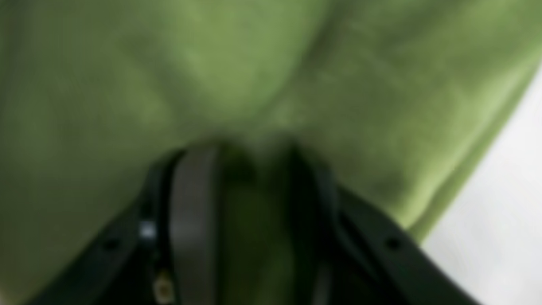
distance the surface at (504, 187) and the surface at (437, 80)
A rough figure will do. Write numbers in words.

four centimetres

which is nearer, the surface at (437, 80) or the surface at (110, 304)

the surface at (110, 304)

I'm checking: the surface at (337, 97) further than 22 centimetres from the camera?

no

